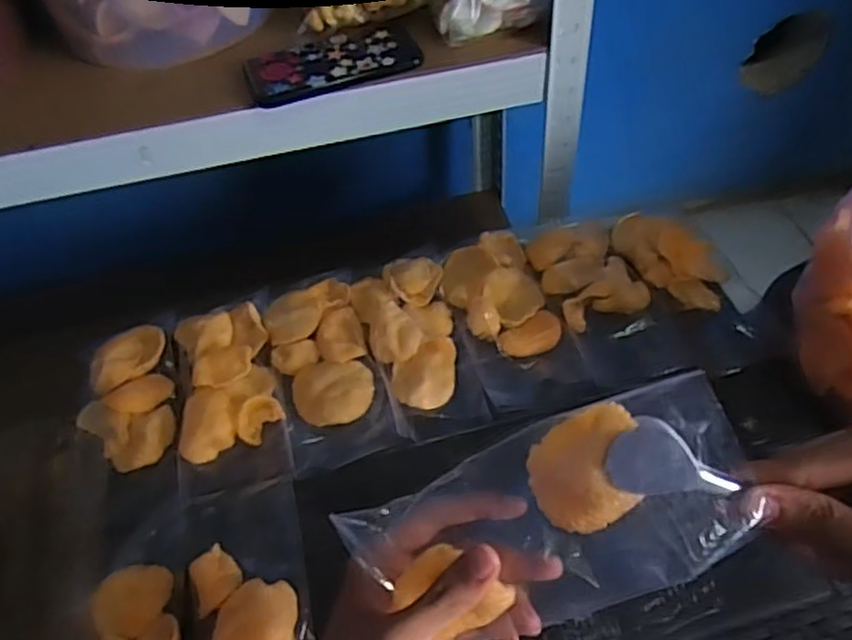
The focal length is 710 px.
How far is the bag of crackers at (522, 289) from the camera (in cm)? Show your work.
Edge pixels: (482, 234), (562, 407)
True size across the view: about 16.3 cm
Size in the image = sqrt((562 - 482)^2 + (407 - 234)^2) = 191 px
Depth = focal length * true size / size in the image = 710 * 16.3 / 191 = 60.6 cm
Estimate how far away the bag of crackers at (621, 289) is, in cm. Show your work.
Edge pixels: (584, 222), (657, 376)
True size across the view: about 14.5 cm
Size in the image = sqrt((657 - 584)^2 + (376 - 222)^2) = 170 px
Depth = focal length * true size / size in the image = 710 * 14.5 / 170 = 60.6 cm
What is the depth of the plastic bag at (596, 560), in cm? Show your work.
Edge pixels: (351, 555), (732, 428)
True size across the view: about 18.6 cm
Size in the image = sqrt((732 - 351)^2 + (555 - 428)^2) = 402 px
Depth = focal length * true size / size in the image = 710 * 18.6 / 402 = 32.9 cm
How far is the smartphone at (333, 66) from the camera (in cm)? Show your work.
Edge pixels: (248, 85), (415, 40)
True size across the view: about 15.0 cm
Size in the image = sqrt((415 - 248)^2 + (85 - 40)^2) = 173 px
Depth = focal length * true size / size in the image = 710 * 15.0 / 173 = 61.6 cm
